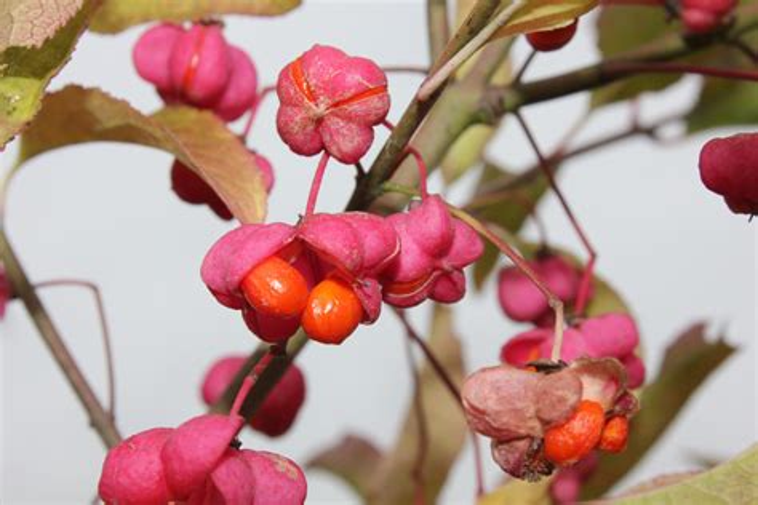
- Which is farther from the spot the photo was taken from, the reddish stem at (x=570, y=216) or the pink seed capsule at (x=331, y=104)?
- The reddish stem is farther.
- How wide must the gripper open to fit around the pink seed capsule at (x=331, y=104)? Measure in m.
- 0.013 m or so.
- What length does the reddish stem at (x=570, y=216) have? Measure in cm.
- About 2.7 cm, I think.
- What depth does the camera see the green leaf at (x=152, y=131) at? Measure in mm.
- About 275 mm.
